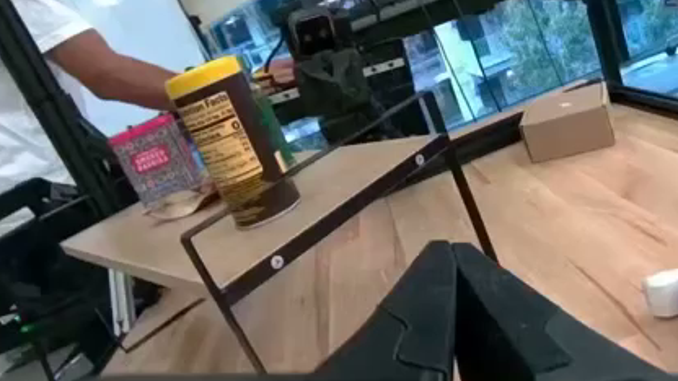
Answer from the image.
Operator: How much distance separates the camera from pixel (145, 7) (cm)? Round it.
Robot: 327 centimetres.
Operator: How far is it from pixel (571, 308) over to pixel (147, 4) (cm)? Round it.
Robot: 342 centimetres.
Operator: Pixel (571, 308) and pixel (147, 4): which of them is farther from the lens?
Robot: Pixel (147, 4).
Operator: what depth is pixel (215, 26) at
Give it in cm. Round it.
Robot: 360 centimetres.
